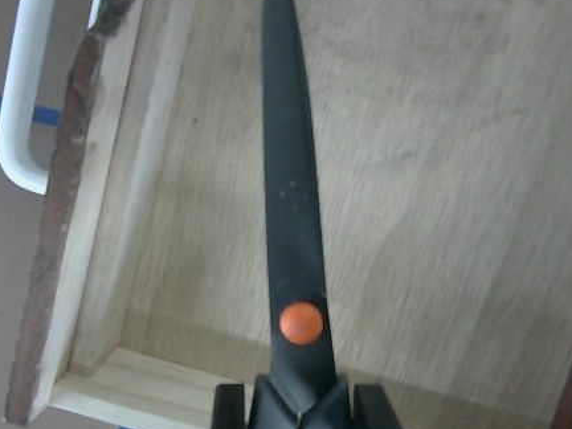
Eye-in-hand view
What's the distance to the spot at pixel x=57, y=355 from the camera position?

0.219 meters.

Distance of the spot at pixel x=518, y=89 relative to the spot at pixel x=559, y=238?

0.065 meters.

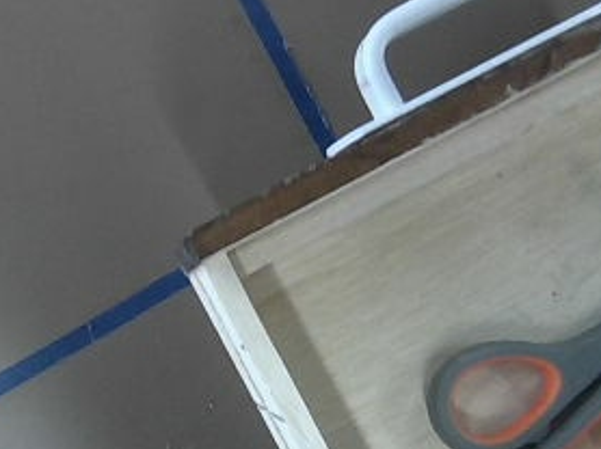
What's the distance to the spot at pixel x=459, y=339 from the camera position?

0.367 meters.

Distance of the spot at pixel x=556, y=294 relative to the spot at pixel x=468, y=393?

0.049 meters.

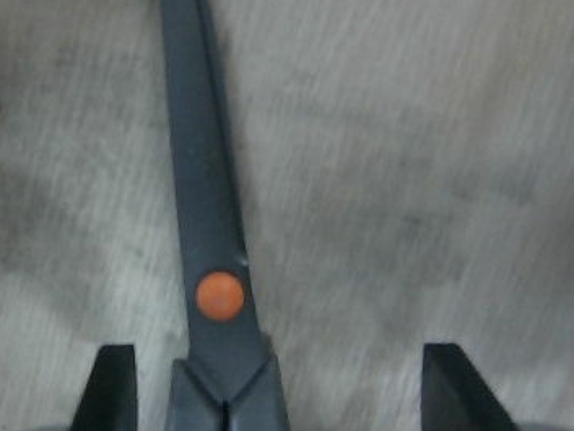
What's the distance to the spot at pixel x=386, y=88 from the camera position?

0.148 meters.

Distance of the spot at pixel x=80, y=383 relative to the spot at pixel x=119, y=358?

0.020 meters.

